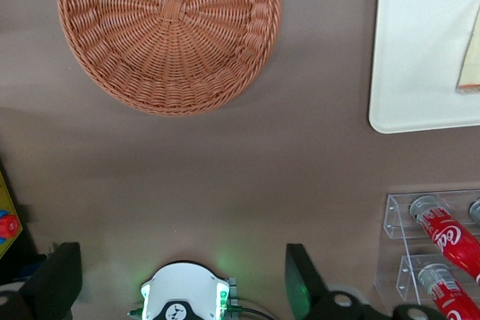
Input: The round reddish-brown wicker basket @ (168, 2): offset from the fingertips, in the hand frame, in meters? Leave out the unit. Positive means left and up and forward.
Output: (+0.047, +0.187, +0.366)
